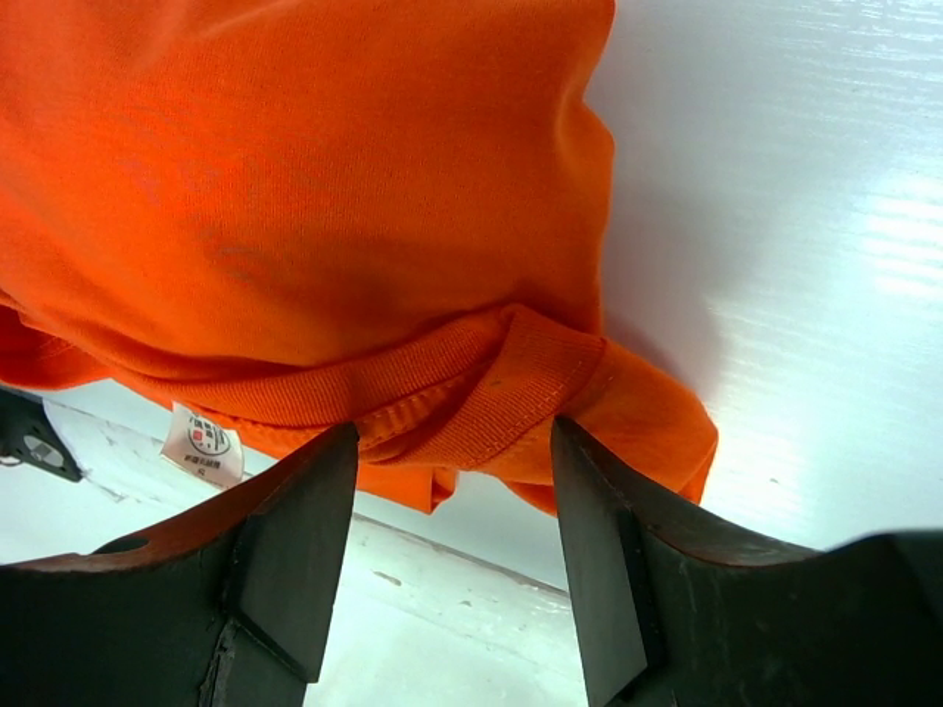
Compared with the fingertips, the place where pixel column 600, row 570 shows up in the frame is lower.
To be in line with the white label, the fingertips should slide 0.080 m left.
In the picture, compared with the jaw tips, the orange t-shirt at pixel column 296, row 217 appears higher.
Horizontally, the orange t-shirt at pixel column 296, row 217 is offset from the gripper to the left.
